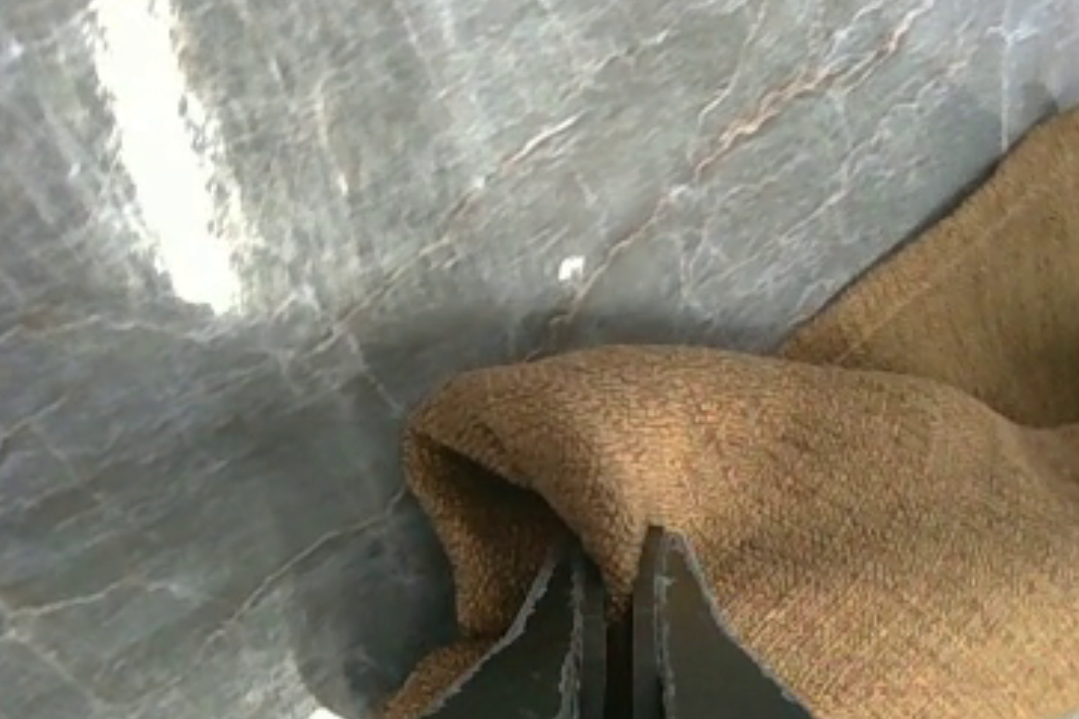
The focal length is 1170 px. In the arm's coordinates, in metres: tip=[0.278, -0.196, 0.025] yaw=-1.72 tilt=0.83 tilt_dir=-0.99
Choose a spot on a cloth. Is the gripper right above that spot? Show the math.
Cloth: at (967, 536)
Going straight down, the gripper lands at: (534, 507)
Offset right in the image ≈ 0.052 m
Offset up in the image ≈ -0.008 m
Image right, in the arm's axes = (cos(yaw), sin(yaw)) = (cos(-1.72), sin(-1.72)) = (-0.149, -0.989)
Image up, in the arm's axes = (-sin(yaw), cos(yaw)) = (0.989, -0.149)
Move = offset right * image right + offset up * image up = 0.052 * (-0.149, -0.989) + (-0.008) * (0.989, -0.149) = (-0.016, -0.050) m
Goal = tip + move = (0.278, -0.196) + (-0.016, -0.050) = (0.262, -0.246) m
Length of the move = sqrt((-0.016)^2 + (-0.050)^2) = 0.052 m
Lined up (within 0.02 m)? 0.052 >= 0.02, so no
